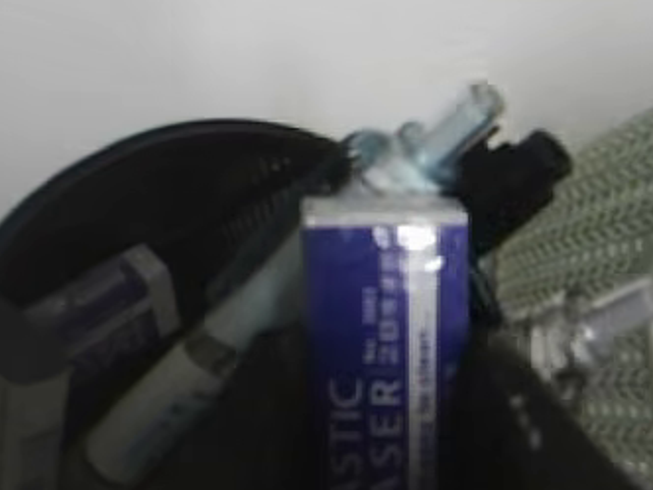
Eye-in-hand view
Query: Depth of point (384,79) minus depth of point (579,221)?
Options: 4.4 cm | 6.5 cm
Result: 4.4 cm
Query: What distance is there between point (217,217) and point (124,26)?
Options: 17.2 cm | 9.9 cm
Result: 9.9 cm
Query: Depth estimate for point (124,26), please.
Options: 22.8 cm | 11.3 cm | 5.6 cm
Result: 22.8 cm
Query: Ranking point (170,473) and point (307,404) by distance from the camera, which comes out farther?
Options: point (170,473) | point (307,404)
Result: point (307,404)
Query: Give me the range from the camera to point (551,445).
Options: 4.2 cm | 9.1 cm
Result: 9.1 cm
